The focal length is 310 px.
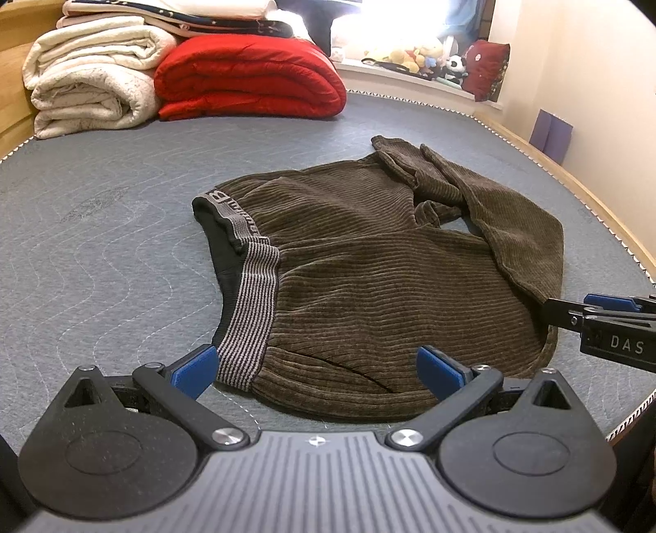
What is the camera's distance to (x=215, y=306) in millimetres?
265

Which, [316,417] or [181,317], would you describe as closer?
[316,417]

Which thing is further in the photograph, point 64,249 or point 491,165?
point 491,165

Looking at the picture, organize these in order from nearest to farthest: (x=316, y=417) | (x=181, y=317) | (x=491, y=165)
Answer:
(x=316, y=417) → (x=181, y=317) → (x=491, y=165)

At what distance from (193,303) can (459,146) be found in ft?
2.97

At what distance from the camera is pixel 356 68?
3.827 feet

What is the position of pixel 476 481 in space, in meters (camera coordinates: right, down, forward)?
(0.029, 0.040, 0.043)

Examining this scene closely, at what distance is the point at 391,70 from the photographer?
126.5 centimetres

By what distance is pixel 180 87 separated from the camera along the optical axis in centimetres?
68.3

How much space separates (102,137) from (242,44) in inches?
18.55

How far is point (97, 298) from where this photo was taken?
247 millimetres

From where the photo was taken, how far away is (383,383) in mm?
209

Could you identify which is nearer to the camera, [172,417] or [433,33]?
[172,417]

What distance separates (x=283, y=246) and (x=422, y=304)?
0.14m

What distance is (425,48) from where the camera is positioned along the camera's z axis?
128.0cm

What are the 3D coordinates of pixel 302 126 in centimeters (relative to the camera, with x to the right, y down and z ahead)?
(-5.4, -38.7, 74.0)

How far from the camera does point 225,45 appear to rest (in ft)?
2.03

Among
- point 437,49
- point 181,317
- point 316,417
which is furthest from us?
point 437,49

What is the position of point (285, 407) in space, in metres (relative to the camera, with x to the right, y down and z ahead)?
(-0.026, 0.095, 0.202)

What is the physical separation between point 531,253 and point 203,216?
1.449 feet

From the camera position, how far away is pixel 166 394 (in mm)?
74

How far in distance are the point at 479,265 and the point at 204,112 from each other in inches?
32.34

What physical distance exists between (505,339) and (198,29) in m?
1.06
